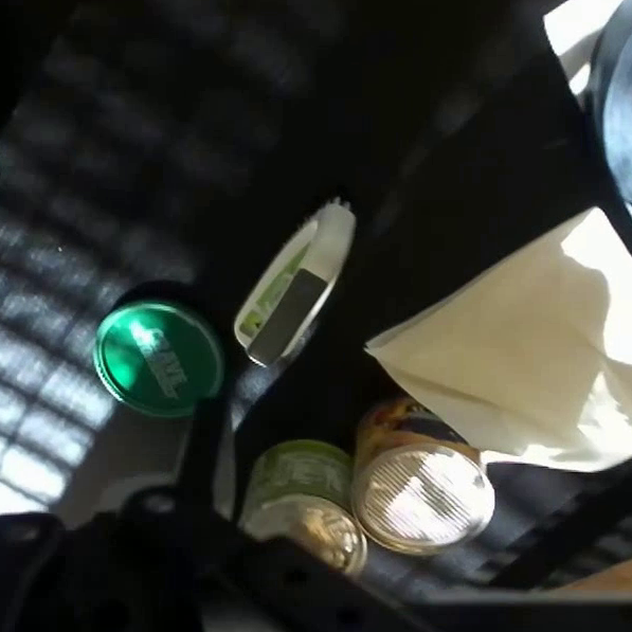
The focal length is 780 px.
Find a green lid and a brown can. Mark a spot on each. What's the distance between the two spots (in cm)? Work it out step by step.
Green lid: pixel (160, 355), depth: about 51.3 cm
Brown can: pixel (423, 498), depth: about 47.7 cm
Offset in the image plane: about 18.9 cm
Depth offset = 51.3 - 47.7 = 3.6 cm
Distance = sqrt(offset in the image plane^2 + depth offset^2) = sqrt(18.9^2 + 3.6^2) = 19.2 cm
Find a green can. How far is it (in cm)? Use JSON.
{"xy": [296, 505], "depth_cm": 50.0}
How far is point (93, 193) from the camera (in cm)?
47.0
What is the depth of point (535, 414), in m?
0.492
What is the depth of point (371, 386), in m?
0.514
